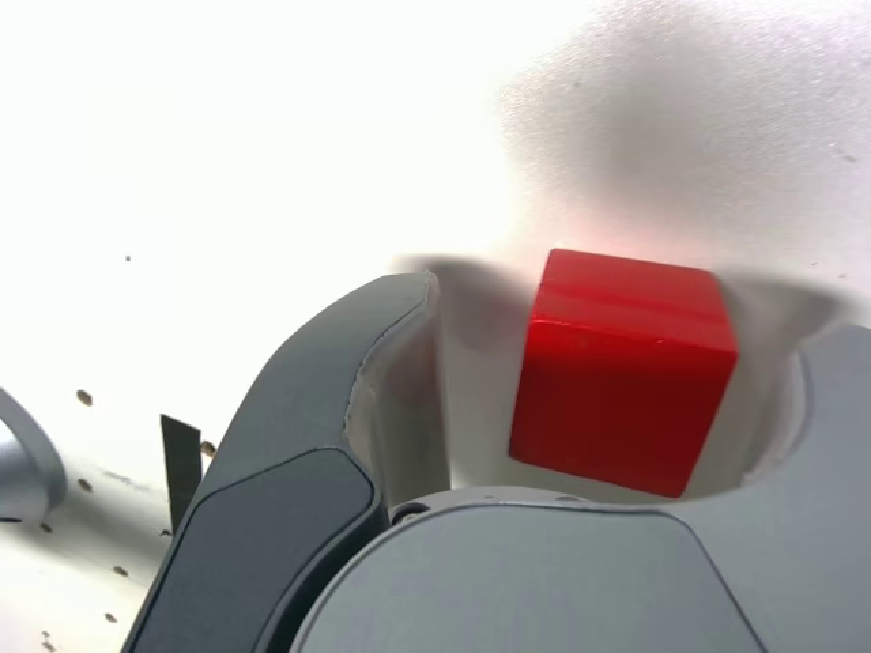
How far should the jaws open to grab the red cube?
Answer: approx. 4 cm
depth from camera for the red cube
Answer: approx. 11 cm
